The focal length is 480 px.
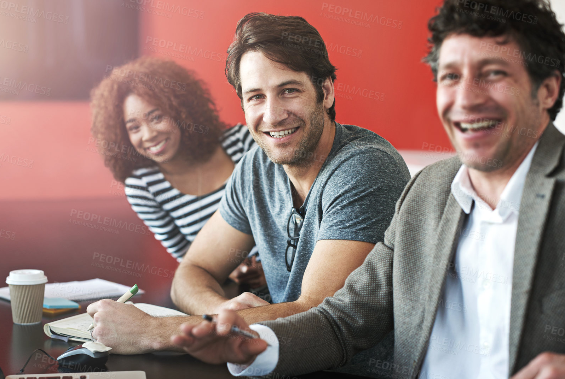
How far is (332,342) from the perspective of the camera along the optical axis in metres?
1.06

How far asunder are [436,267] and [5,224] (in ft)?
7.46

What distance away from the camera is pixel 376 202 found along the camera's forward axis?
55.4 inches

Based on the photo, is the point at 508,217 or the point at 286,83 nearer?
the point at 508,217

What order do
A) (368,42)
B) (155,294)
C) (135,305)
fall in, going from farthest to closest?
(368,42), (155,294), (135,305)

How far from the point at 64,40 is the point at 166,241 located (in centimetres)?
115

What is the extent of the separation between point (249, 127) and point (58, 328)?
2.93ft

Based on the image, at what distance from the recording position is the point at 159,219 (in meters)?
2.58

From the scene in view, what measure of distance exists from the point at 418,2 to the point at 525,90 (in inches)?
81.8

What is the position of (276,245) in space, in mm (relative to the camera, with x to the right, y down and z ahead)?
(-23, 202, 1712)

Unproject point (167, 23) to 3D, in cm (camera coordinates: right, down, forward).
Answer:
(-60, -87, 252)

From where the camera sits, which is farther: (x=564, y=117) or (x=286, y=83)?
(x=564, y=117)

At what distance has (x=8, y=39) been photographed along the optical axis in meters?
2.38

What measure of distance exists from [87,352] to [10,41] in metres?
1.94

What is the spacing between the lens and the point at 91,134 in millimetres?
2513

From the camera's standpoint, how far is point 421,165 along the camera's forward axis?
9.35ft

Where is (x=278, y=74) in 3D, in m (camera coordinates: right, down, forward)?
(-0.01, -0.38, 1.60)

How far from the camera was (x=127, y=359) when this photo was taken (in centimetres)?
112

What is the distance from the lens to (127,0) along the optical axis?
8.13ft

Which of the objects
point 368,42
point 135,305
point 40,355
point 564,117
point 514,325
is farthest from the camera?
point 368,42

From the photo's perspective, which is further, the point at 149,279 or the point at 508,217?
the point at 149,279

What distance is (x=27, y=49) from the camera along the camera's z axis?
7.87 feet

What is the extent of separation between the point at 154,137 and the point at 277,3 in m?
0.99
